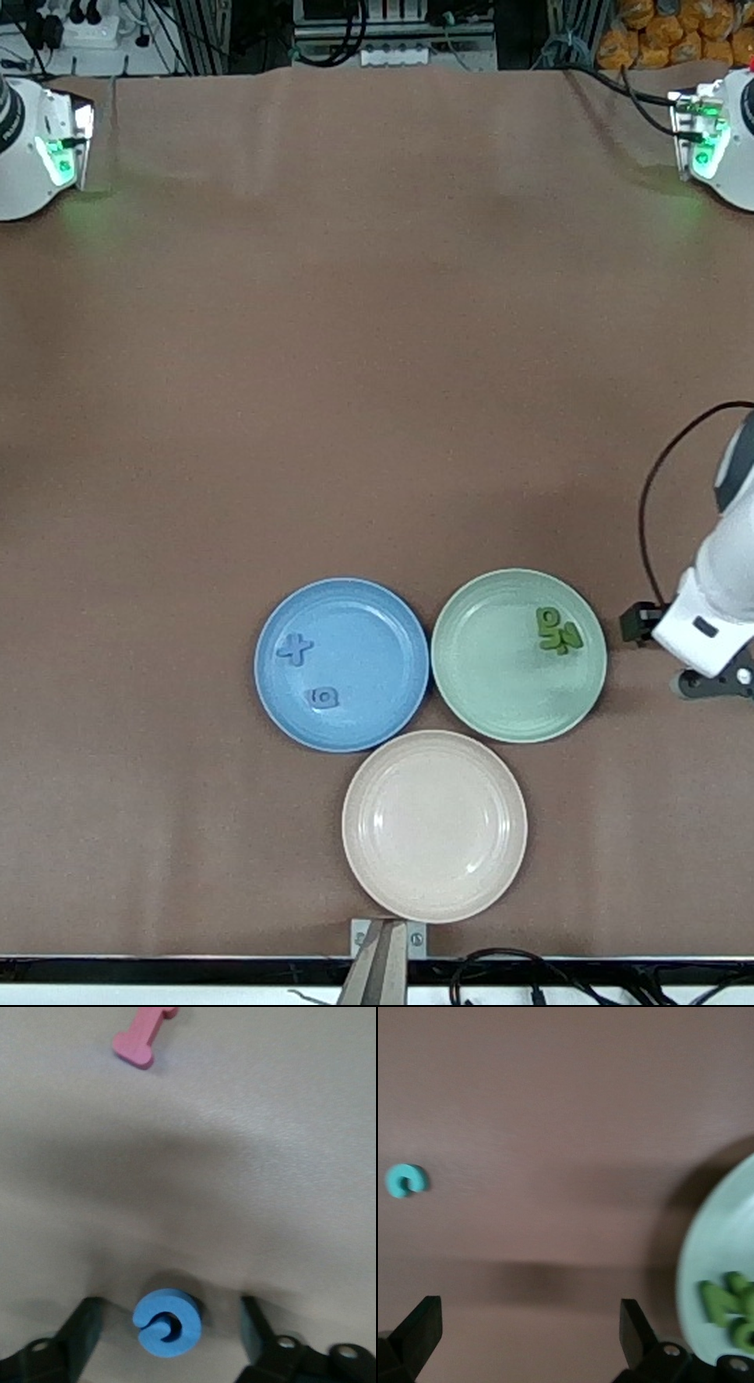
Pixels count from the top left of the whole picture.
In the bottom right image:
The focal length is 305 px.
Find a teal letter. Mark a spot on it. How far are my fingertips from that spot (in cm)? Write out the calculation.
Where the fingertips would meet: pixel (531, 1312), depth ≈ 16.4 cm
Teal letter: pixel (404, 1180), depth ≈ 21.5 cm
Forward = object depth - fingertip depth = 21.5 - 16.4 = 5.1 cm
Right of the fingertips ≈ -9.3 cm
Down from the fingertips ≈ -7.5 cm
Distance = √(forward² + right² + down²) = √(5.1² + (-9.3)² + (-7.5)²) = 13.0 cm
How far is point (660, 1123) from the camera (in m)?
0.206
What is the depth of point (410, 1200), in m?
0.218
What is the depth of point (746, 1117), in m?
0.203
